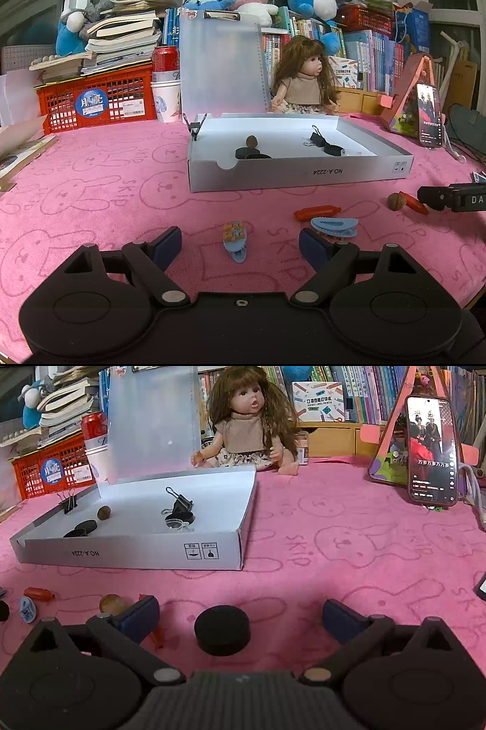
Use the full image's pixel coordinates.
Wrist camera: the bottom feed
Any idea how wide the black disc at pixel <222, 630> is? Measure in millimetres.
about 33 millimetres

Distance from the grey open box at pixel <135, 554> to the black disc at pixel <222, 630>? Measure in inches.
about 4.4 inches

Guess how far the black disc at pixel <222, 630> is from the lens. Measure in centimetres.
about 14.4 centimetres

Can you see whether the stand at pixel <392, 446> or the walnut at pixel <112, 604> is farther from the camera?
the stand

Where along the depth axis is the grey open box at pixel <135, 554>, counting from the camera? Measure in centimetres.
about 21.1 centimetres

